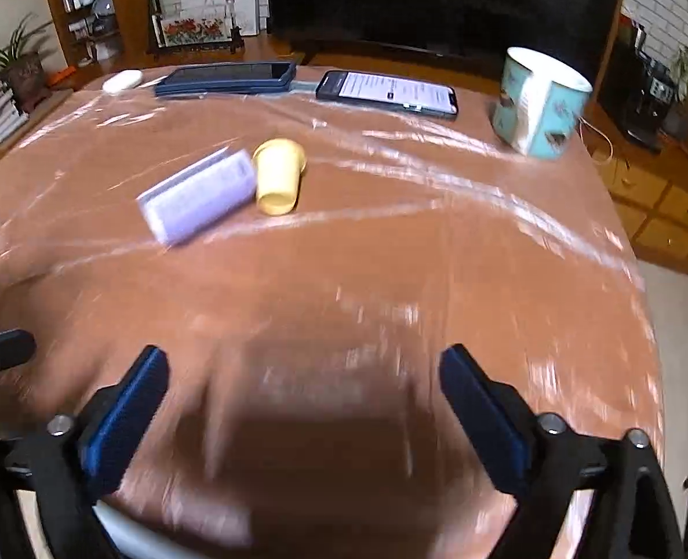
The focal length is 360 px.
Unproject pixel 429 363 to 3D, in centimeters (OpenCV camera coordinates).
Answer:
(4.5, 4.5, 18.2)

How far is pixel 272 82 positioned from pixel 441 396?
327 mm

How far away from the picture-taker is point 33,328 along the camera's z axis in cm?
17.2

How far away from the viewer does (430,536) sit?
131 mm

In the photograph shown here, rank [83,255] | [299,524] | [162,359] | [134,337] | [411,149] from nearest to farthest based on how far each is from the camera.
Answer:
[162,359] → [299,524] → [134,337] → [83,255] → [411,149]

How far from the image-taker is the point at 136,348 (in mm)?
176

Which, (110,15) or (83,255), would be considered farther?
(110,15)

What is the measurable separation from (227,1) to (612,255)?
176.9 centimetres

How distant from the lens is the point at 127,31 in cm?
118.3

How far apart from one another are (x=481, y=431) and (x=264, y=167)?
0.661 ft

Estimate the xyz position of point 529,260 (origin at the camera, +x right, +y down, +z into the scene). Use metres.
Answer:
(0.129, -0.011, 0.224)

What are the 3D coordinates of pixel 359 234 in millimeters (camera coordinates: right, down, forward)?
(10, -29, 230)

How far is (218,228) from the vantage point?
9.02 inches

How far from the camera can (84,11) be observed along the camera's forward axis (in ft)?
3.624

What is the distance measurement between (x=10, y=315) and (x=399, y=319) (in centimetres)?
27.2

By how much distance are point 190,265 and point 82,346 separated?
0.289 feet

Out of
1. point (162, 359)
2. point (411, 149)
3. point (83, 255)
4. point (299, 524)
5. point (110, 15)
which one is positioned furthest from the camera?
point (110, 15)

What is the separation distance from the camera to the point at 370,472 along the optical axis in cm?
15.0

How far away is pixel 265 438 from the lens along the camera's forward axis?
0.156m

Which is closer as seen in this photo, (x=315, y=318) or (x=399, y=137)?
(x=315, y=318)

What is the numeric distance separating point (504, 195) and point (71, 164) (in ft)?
1.346

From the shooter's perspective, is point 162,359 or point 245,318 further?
point 245,318

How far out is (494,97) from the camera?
368 millimetres
